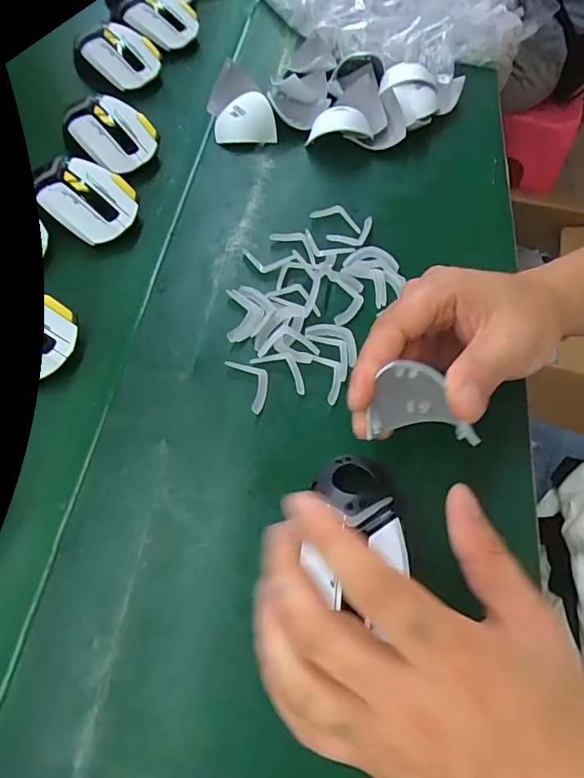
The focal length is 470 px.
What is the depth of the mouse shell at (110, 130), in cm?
44.1
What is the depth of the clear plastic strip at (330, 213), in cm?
42.5
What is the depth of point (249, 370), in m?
0.342
